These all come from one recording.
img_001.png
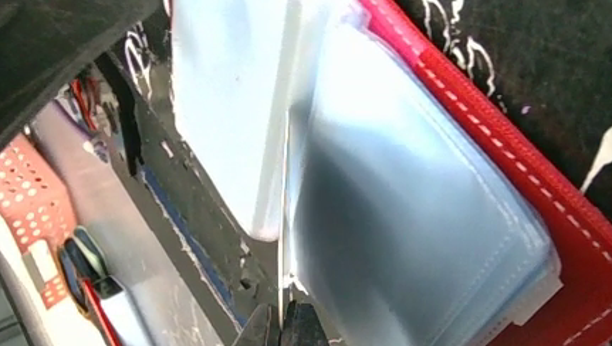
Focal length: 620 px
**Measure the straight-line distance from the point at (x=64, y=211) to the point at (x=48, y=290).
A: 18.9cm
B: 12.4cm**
B

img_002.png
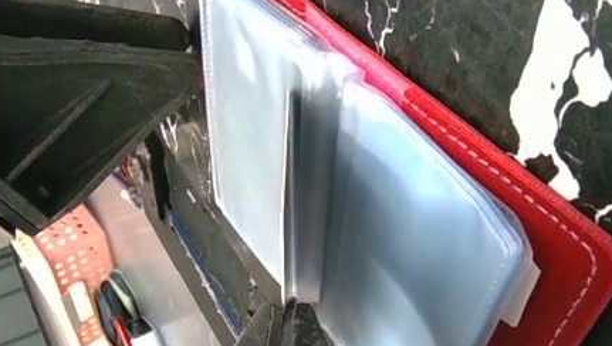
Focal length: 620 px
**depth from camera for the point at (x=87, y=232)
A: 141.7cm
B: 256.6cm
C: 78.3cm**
C

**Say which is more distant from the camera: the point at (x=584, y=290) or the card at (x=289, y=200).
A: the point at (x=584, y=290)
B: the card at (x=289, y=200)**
B

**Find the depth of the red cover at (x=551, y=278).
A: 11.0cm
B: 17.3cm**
A

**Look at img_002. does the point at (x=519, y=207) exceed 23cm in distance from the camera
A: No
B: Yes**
A

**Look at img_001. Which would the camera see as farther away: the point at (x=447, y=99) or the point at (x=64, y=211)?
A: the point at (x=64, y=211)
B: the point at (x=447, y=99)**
A

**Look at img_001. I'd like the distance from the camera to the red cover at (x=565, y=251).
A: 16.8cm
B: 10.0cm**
B

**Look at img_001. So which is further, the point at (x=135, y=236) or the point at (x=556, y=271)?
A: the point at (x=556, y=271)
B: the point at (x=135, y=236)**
B

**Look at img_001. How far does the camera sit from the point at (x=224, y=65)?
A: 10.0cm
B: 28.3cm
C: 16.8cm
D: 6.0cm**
C

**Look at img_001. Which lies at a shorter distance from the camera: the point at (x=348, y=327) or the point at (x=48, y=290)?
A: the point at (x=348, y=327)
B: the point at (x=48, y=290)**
A

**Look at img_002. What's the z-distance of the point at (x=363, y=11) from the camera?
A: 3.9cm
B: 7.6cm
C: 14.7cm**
C

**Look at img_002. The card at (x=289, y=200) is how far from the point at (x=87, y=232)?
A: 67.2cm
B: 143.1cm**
A

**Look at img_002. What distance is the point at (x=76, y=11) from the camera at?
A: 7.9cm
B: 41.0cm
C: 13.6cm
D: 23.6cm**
D

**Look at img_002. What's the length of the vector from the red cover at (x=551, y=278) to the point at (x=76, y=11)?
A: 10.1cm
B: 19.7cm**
B

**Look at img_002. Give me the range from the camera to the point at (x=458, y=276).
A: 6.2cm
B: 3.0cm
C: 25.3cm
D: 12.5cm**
D

